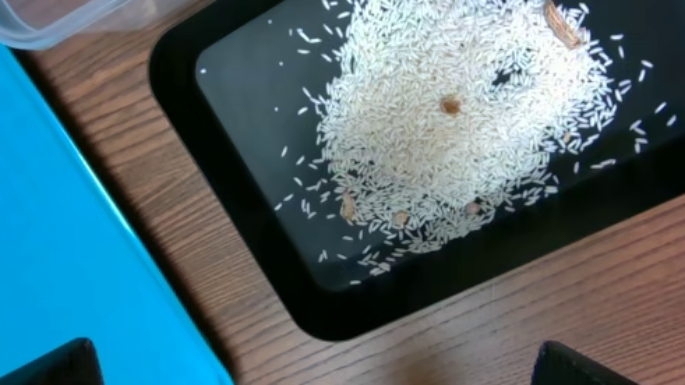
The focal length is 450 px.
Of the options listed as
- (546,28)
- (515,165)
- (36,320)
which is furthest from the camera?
(36,320)

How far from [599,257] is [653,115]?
89 millimetres

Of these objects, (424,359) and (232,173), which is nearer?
(232,173)

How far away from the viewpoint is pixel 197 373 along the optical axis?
1.010ft

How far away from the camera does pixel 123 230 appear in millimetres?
277

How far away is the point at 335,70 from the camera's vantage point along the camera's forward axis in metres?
0.252

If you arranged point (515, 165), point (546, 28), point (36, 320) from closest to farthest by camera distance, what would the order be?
point (546, 28)
point (515, 165)
point (36, 320)

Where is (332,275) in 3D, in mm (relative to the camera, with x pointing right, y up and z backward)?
(-7, -53, -289)

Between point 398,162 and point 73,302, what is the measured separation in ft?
0.763

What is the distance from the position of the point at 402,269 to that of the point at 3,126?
0.258 metres

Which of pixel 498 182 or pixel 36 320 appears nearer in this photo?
pixel 498 182

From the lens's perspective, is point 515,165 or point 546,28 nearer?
point 546,28

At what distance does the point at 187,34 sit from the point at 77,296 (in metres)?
0.187

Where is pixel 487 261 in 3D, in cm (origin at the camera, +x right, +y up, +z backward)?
(8.5, -4.1, -27.3)

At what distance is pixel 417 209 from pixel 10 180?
0.252 m

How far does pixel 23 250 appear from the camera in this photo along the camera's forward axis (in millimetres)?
279

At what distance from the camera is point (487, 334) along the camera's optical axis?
304 mm

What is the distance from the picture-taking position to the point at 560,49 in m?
0.252

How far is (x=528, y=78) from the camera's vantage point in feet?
0.840

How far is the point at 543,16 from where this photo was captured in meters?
0.247

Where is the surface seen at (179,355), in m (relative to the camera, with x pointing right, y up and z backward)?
(-0.113, -0.112, -0.303)

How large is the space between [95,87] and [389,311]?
21.8 cm

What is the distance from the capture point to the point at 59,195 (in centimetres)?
27.0
